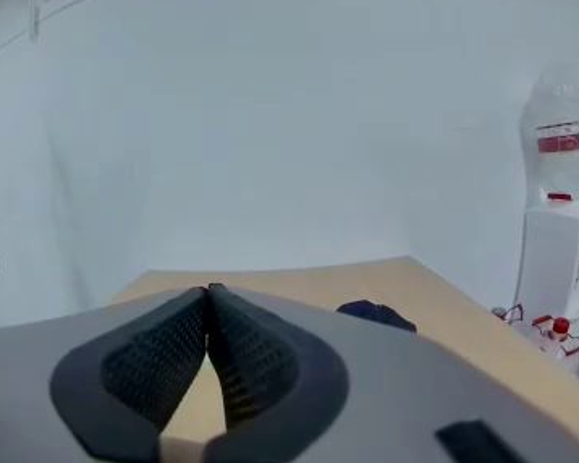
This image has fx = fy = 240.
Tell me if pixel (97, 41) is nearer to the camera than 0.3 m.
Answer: no
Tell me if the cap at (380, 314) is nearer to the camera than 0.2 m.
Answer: no
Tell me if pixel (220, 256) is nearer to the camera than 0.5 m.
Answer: no
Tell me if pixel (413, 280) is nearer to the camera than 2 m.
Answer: yes
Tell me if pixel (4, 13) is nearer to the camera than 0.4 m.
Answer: no
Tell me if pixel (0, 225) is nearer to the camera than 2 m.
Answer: yes
